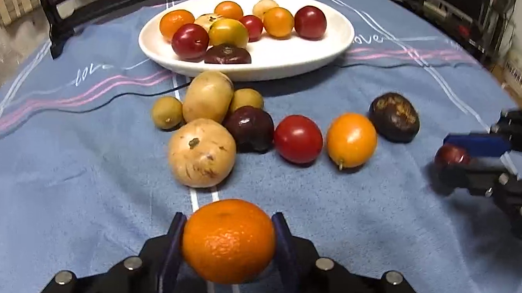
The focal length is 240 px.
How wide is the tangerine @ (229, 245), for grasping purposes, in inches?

About 1.6 in.

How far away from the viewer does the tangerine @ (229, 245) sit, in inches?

Looks like 3.6 in.

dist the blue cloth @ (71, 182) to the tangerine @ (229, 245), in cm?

Around 14.1 cm, point to point.

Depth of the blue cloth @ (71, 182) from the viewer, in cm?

It's roughly 15.9 cm from the lens.

